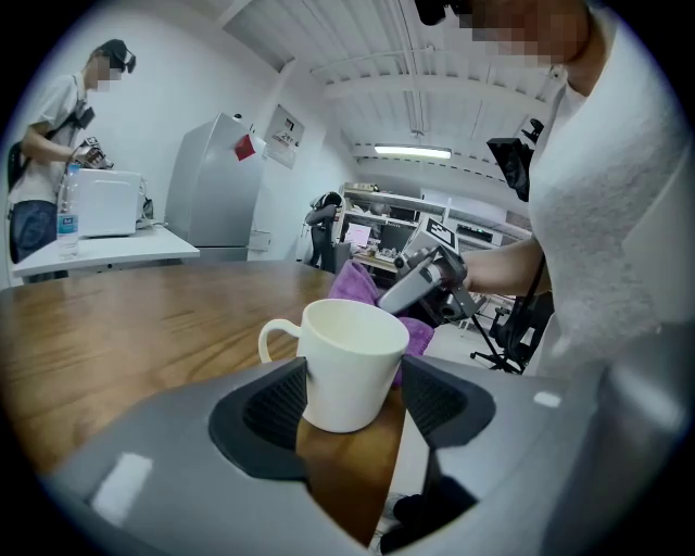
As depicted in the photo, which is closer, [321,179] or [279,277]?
[279,277]

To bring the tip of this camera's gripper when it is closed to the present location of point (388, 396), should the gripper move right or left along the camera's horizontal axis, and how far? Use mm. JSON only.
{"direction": "right", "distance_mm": 36}

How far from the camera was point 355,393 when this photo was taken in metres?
0.086

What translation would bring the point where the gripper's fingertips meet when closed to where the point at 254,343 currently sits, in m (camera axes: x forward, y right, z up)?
(0.084, -0.138, -0.036)

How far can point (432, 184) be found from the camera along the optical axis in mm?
3142

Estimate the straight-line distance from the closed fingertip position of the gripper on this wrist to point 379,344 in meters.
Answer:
0.014

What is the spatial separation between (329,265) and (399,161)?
136.87 inches

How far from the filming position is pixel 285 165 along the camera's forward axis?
170.5cm

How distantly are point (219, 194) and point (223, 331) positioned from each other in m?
1.181

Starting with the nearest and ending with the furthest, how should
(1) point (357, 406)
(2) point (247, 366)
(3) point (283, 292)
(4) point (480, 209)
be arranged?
(1) point (357, 406), (2) point (247, 366), (3) point (283, 292), (4) point (480, 209)

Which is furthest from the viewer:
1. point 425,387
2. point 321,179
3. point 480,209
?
point 480,209

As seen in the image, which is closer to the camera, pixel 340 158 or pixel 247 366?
pixel 247 366

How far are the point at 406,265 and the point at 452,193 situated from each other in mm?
3972

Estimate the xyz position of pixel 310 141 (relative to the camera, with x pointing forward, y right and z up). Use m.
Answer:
(1.876, -0.569, 1.908)

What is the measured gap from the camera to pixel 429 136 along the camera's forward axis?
2.219m

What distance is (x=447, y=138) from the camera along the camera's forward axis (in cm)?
209.1

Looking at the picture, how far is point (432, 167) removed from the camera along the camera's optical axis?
305.0 cm

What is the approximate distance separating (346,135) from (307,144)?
4.997 feet

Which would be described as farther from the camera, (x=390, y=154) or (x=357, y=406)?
(x=390, y=154)

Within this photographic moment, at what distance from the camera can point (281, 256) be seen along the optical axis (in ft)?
7.125

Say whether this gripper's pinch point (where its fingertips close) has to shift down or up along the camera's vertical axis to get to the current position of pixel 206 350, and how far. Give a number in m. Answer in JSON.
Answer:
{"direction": "down", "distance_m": 0.035}

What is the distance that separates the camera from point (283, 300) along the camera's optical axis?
34.9 cm

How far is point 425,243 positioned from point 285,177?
85.42 inches

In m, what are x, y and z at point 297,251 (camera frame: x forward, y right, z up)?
(2.440, -0.827, 0.404)

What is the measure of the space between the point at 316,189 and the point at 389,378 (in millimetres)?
2785

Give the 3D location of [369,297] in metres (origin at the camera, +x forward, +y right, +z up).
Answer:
(0.175, 0.021, -0.021)

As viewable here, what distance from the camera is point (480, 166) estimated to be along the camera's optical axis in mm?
2358
